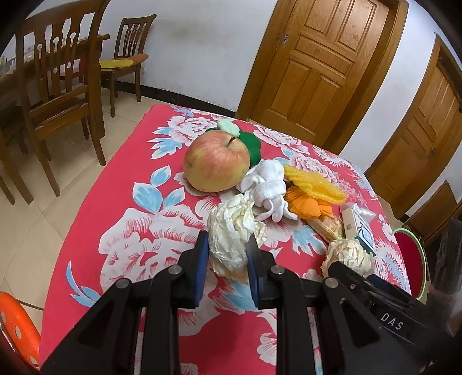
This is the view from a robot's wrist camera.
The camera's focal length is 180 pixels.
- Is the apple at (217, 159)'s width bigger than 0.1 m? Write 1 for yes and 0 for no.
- 0
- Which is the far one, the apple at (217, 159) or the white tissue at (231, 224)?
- It would be the apple.
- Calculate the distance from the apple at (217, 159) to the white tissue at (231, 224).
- I get 8.4 cm.
